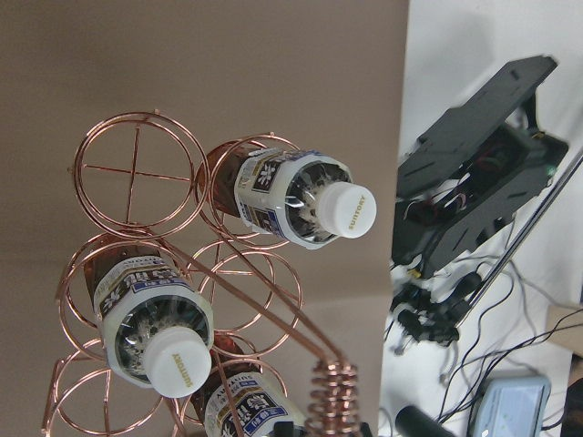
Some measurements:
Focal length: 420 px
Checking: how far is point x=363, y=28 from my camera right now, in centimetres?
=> about 62.3 centimetres
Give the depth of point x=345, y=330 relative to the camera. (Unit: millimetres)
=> about 671 millimetres
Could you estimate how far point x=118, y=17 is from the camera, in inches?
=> about 19.0 inches
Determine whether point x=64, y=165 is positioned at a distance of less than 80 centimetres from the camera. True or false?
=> true
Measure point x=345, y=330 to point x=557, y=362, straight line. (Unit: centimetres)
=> about 77.9 centimetres
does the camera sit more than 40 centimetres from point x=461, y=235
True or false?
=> true
